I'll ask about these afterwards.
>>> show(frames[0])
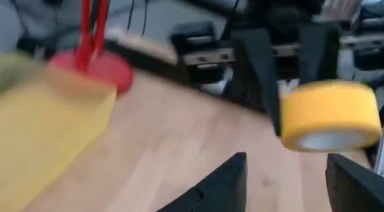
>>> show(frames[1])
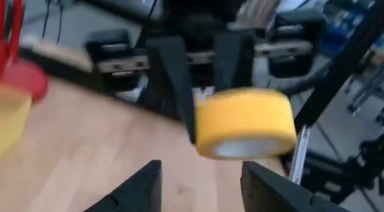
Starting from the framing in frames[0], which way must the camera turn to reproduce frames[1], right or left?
right
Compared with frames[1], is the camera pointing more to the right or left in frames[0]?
left
